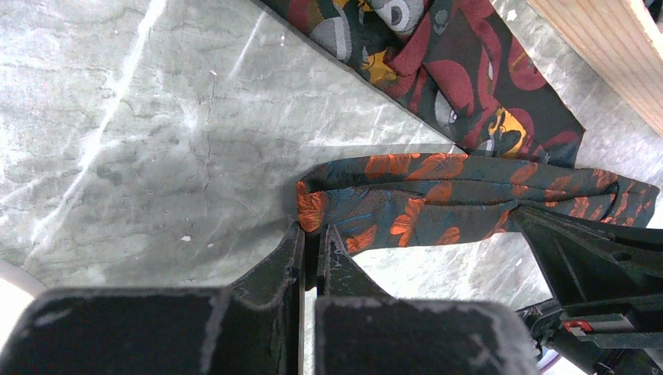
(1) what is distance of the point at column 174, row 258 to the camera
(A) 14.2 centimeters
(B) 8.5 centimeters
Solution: A
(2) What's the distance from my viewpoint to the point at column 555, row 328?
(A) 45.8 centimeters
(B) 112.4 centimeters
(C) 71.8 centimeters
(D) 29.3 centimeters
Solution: A
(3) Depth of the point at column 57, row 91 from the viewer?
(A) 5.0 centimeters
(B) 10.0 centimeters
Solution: B
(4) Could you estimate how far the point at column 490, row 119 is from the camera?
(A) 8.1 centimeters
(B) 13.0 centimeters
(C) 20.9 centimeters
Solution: C
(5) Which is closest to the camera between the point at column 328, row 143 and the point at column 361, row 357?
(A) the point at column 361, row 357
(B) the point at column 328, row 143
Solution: A
